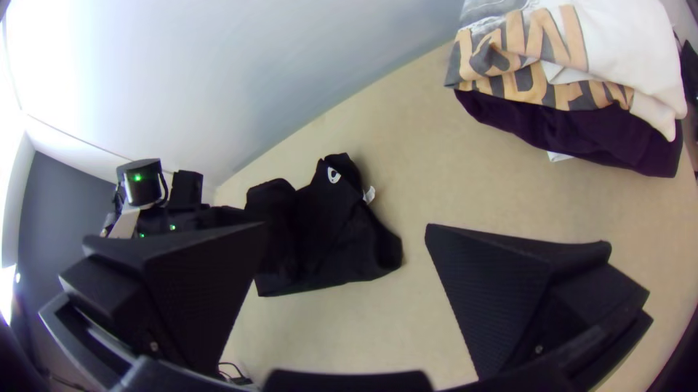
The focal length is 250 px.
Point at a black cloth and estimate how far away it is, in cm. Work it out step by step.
Position in the image: (333, 247)
Opposite edges: (313, 176), (332, 286)
Apparent size = √((332 - 313)² + (286 - 176)²) = 112 px
Physical size ≈ 19.4 cm
Depth = focal length · physical size / apparent size = 250 · 19.4 / 112 = 43.3 cm
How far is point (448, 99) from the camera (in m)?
0.352
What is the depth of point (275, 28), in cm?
46.1
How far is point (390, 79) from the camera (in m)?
0.444
